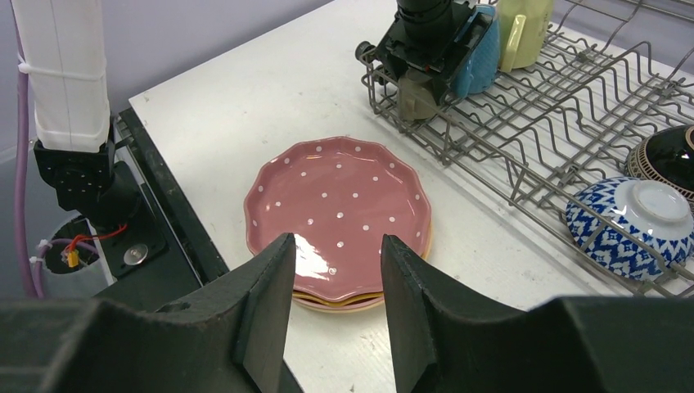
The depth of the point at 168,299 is 40 centimeters.
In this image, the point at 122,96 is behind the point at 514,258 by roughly 27 centimeters.
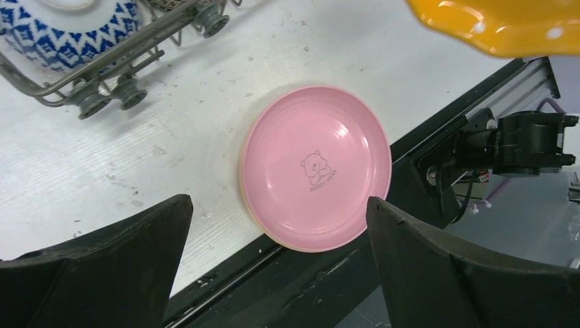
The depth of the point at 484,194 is 52 centimeters.
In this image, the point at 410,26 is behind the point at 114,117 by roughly 15 centimeters.
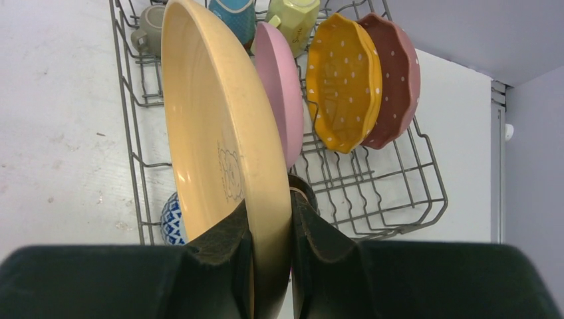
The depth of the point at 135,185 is 38 centimeters.
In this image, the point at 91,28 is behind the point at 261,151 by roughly 36 centimeters.
